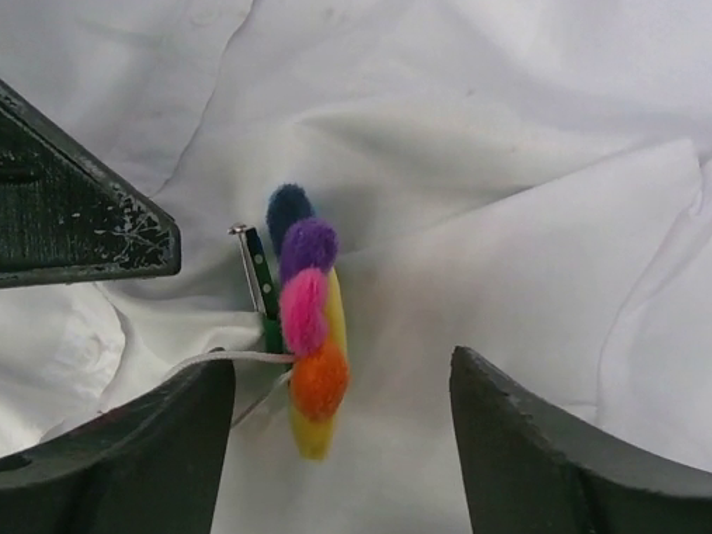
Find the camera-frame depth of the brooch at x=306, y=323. I'd say 12.6 cm.
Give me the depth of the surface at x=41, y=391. Somewhere near 18.5 cm.
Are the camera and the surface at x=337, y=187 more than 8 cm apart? yes
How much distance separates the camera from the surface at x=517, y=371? Its depth is about 16.6 cm.
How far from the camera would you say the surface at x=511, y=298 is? About 16.8 cm from the camera.
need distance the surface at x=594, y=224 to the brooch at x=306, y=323 Roughly 9.3 cm in a straight line.
